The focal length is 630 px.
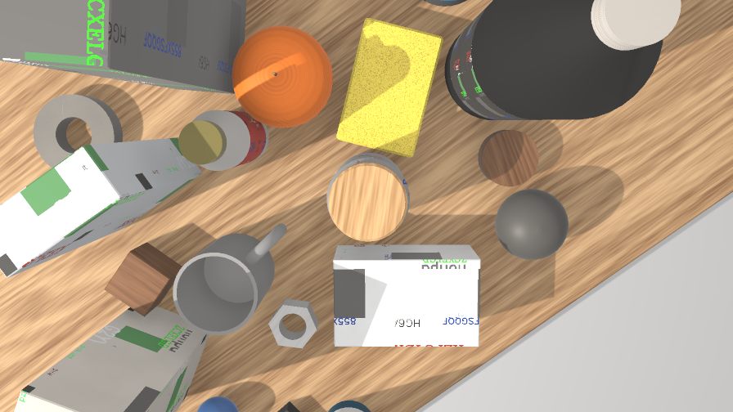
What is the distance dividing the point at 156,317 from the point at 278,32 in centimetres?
27.6

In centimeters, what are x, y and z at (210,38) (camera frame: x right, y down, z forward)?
(-11.1, -11.9, 44.4)

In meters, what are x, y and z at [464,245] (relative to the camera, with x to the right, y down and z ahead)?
(0.089, 0.036, 0.572)

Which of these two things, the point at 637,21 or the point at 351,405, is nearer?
the point at 637,21

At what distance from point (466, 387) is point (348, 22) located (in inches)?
46.32

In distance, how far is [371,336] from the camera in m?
0.524

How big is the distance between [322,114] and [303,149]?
0.035 meters

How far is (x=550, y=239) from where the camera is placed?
51.5 centimetres

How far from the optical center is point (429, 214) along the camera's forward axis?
573 millimetres

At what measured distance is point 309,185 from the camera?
0.571m

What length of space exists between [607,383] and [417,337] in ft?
3.874

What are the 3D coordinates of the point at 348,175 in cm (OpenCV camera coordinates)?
(-1.4, -2.3, 46.3)

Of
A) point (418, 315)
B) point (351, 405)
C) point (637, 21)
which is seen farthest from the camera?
point (351, 405)

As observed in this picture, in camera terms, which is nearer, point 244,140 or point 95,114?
point 244,140

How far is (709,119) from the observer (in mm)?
559

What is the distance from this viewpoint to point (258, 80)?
48.5 centimetres

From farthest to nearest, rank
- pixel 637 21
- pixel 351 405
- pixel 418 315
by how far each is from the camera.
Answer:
1. pixel 351 405
2. pixel 418 315
3. pixel 637 21

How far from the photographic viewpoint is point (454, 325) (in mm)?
521

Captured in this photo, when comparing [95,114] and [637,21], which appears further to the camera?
[95,114]

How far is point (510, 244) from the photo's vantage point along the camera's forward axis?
52.7 centimetres

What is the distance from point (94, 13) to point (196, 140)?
15.2cm

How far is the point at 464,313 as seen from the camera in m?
0.520

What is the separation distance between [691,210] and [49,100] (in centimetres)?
58.1
